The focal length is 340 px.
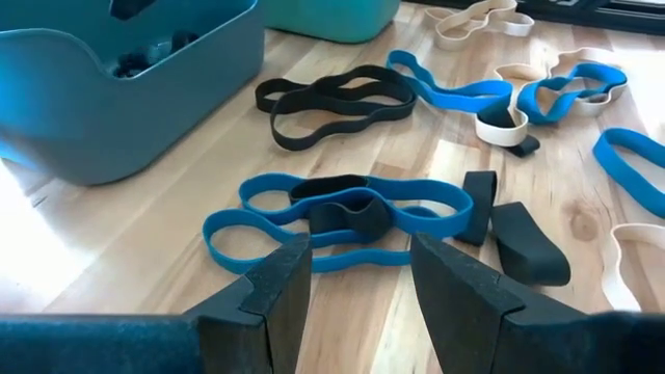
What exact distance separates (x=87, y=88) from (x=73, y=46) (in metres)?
0.03

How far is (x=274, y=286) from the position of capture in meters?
0.07

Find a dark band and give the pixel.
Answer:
(348, 212)

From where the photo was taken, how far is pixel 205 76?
280 millimetres

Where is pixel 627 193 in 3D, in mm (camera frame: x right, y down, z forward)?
(220, 3, 251)

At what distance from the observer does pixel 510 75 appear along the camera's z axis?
0.37 m

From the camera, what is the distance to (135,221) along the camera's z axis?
22.7 centimetres

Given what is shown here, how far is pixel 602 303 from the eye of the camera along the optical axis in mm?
190

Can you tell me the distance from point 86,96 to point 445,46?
382 mm

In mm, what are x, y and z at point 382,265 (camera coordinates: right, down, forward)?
(29, 46, 206)

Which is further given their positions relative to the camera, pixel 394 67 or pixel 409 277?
pixel 394 67

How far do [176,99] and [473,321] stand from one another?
0.857 ft

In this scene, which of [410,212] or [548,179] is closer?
[410,212]

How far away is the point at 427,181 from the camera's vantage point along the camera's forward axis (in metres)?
0.23

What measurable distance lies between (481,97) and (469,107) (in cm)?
3.0

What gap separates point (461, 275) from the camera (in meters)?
0.07

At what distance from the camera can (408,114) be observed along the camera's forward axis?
0.32 metres

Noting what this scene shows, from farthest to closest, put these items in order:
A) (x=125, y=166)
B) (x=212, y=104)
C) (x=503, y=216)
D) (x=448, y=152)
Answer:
1. (x=212, y=104)
2. (x=448, y=152)
3. (x=125, y=166)
4. (x=503, y=216)
